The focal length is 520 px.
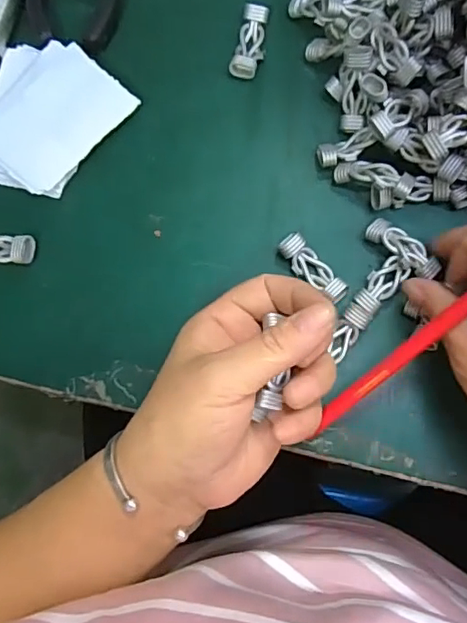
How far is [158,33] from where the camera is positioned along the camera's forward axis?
1.058 ft

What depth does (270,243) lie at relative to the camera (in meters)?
0.301

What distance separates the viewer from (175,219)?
1.007 ft

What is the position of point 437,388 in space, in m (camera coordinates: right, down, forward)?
(0.114, 0.043, 0.283)

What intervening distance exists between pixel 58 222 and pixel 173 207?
6.5 cm

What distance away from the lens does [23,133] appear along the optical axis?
0.306 metres

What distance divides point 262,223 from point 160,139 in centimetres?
7.8

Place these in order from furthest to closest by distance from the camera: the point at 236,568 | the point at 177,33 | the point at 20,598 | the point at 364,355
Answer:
the point at 177,33, the point at 364,355, the point at 236,568, the point at 20,598

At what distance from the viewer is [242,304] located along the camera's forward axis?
249 millimetres

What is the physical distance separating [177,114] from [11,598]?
0.258 m

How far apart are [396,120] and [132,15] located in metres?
0.172

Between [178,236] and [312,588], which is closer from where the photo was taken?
[312,588]

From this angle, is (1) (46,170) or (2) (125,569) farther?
(1) (46,170)

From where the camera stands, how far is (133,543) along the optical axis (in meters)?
0.234

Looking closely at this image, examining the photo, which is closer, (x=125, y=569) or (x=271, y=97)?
(x=125, y=569)

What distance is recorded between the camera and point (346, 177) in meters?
0.294

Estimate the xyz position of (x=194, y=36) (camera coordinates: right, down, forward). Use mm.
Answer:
(-22, -165, 321)

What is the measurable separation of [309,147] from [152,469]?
0.663 ft

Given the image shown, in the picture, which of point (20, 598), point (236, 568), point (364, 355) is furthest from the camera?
point (364, 355)

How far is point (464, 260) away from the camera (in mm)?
241

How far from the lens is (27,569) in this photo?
0.229m

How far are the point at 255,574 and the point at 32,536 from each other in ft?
0.344

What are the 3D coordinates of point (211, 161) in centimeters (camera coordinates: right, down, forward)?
(-1.2, -8.8, 31.1)
